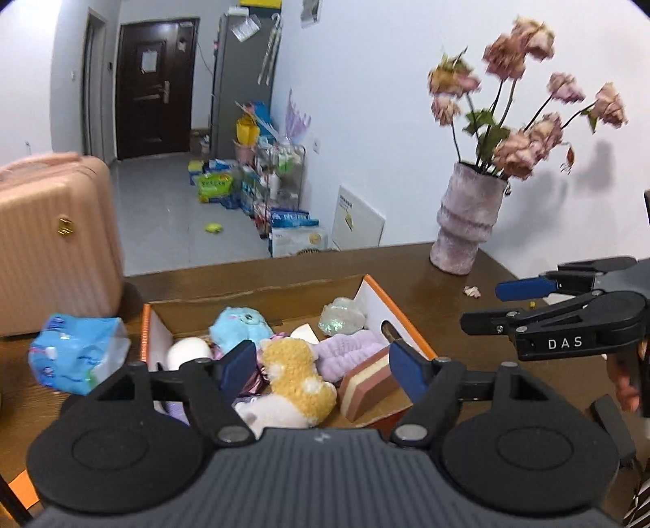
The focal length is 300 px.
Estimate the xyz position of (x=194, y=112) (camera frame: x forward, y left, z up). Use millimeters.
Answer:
(3610, 1832, 2261)

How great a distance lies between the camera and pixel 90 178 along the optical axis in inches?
11.57

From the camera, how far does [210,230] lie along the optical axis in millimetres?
2159

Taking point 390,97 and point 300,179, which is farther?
point 300,179

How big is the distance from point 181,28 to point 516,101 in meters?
4.35

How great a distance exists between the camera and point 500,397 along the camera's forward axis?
0.07m

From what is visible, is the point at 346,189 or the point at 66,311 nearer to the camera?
the point at 66,311

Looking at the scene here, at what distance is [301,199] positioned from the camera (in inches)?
81.02

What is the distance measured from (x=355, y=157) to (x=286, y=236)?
22.91 inches

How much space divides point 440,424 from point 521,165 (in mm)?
440

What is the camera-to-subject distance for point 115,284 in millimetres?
373

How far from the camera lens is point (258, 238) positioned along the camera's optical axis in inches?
84.69

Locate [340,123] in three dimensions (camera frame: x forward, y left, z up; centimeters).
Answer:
(146.8, -8.8, 78.1)

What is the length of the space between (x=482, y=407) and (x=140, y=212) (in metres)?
2.77

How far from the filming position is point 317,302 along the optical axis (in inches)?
18.11

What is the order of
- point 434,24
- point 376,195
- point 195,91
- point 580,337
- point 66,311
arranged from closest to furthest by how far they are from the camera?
point 580,337 → point 66,311 → point 434,24 → point 376,195 → point 195,91

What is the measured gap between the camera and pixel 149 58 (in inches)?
112.49

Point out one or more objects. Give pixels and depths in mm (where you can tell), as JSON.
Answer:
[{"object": "ribbed pink suitcase", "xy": [53, 244]}, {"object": "crinkled blue plastic tissue pack", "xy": [77, 353], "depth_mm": 266}, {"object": "yellow-and-white fleecy plush toy", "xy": [299, 376], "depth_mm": 299}]
